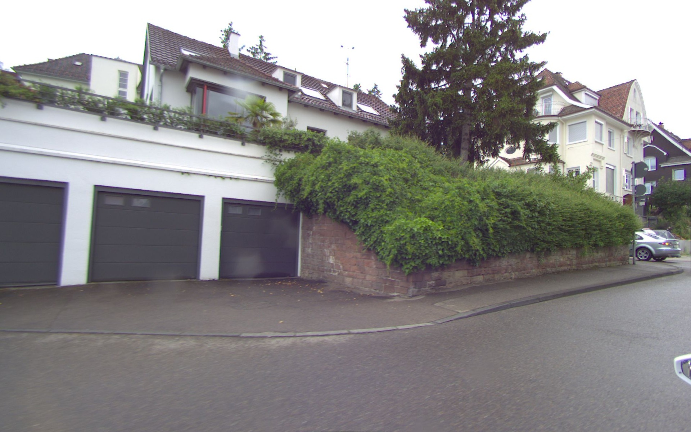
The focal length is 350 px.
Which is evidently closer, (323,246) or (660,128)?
(323,246)

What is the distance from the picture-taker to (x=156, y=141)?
388 inches

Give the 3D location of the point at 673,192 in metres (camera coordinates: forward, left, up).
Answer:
(29.81, -27.40, 2.12)

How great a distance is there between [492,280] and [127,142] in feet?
33.0

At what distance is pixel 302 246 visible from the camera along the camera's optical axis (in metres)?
11.7

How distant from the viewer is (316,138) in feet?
41.3

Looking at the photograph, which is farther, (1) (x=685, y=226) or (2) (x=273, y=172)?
(1) (x=685, y=226)

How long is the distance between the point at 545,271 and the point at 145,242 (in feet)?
36.5

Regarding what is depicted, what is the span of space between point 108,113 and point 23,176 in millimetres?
2378

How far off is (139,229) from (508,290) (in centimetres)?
941

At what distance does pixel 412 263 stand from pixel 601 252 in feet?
30.0

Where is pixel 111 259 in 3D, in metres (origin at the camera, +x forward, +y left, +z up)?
(9.20, 6.15, -1.02)

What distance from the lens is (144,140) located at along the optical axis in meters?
9.70

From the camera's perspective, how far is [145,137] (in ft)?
32.3

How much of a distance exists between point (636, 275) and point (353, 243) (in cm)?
834

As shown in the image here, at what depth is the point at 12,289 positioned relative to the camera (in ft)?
25.5

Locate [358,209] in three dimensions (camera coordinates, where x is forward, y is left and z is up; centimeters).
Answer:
(844, -26, 20)

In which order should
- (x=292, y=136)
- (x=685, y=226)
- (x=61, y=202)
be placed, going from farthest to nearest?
(x=685, y=226), (x=292, y=136), (x=61, y=202)

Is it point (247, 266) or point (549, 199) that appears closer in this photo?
point (549, 199)

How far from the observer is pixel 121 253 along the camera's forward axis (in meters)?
9.33

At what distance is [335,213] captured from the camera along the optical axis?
365 inches

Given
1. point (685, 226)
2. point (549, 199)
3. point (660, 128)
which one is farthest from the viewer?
point (660, 128)

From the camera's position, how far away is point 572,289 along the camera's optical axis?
8.16m
